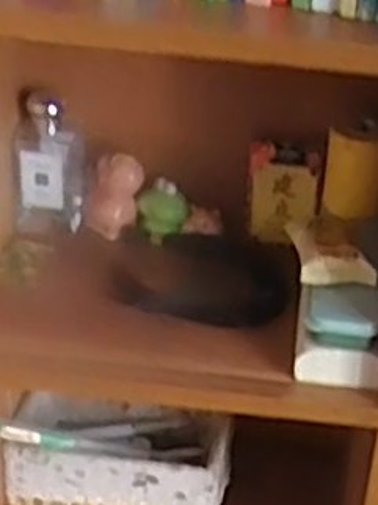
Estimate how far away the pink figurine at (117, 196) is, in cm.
77.2
